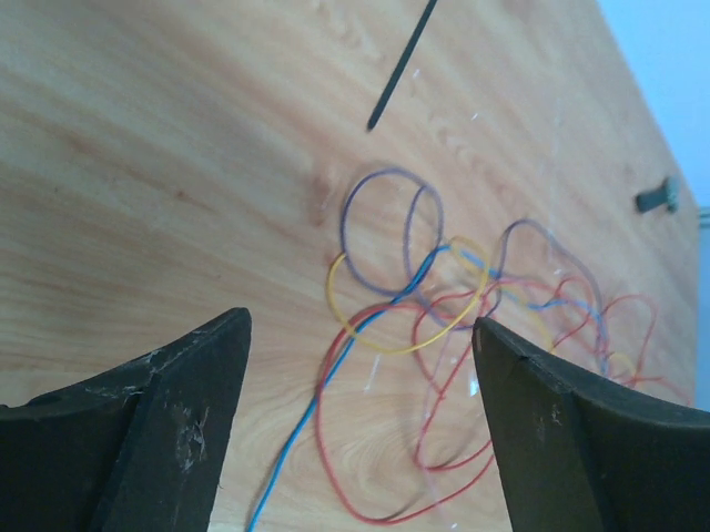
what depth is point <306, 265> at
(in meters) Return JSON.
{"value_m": 0.209}

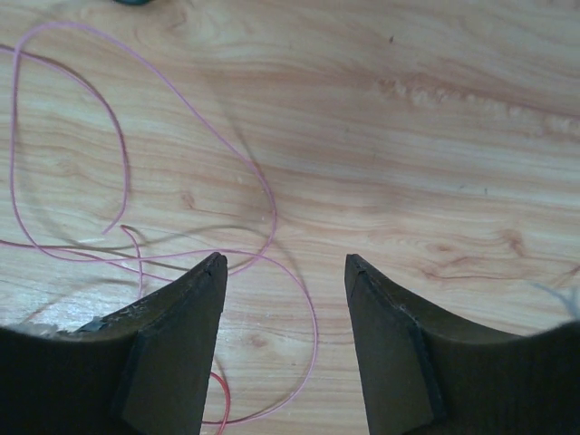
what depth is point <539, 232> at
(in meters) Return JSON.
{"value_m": 0.175}

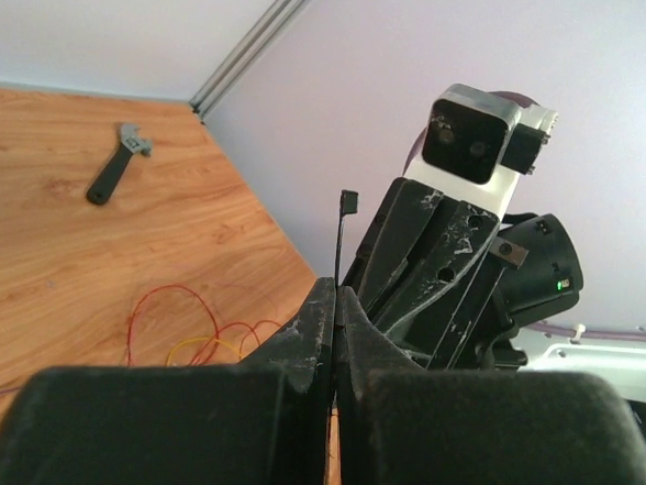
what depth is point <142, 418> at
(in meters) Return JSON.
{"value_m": 0.033}

